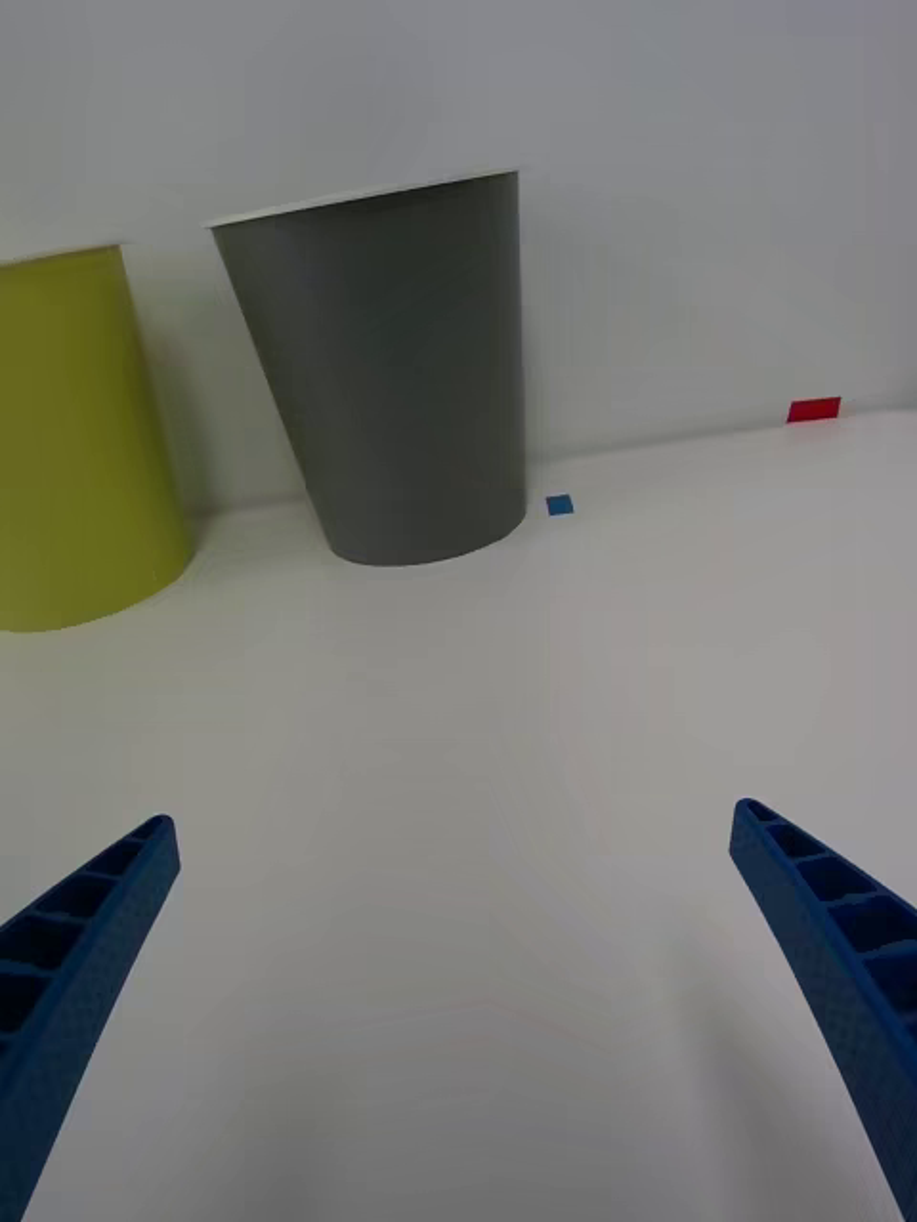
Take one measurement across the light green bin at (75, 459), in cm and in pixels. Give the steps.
Physical span ≈ 24.2 cm
Edges: (97, 249), (97, 619)
Span in pixels = 619 - 249 = 370 px
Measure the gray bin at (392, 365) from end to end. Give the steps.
Physical span ≈ 23.0 cm
Edges: (363, 194), (422, 564)
Span in pixels = √((422 - 363)² + (564 - 194)²) = 375 px
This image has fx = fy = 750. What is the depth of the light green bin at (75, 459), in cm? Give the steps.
Depth = focal length × physical span / span in pixels = 750 × 24.2 / 370 = 49.1 cm
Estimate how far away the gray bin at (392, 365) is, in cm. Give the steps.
Depth = focal length × physical span / span in pixels = 750 × 23.0 / 375 = 46.0 cm
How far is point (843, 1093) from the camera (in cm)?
19.9
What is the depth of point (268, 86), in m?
0.517
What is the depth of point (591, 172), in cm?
55.5
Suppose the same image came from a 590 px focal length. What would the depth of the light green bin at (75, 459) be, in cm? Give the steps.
Depth = focal length × physical span / span in pixels = 590 × 24.2 / 370 = 38.6 cm
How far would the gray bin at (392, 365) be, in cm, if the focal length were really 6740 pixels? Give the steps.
Depth = focal length × physical span / span in pixels = 6740 × 23.0 / 375 = 413.4 cm
